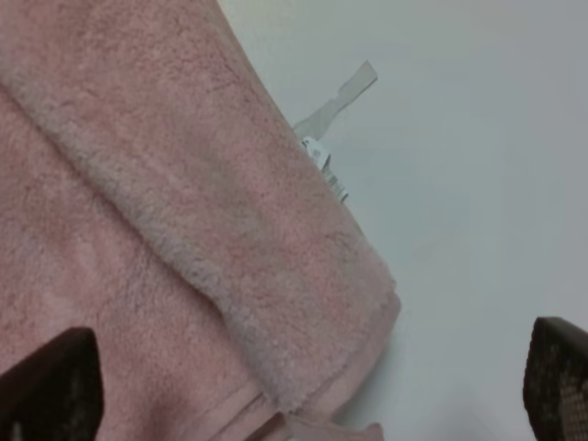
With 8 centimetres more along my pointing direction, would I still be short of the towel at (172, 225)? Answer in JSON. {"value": false}
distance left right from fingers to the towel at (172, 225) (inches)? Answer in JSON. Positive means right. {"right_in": -1.4}
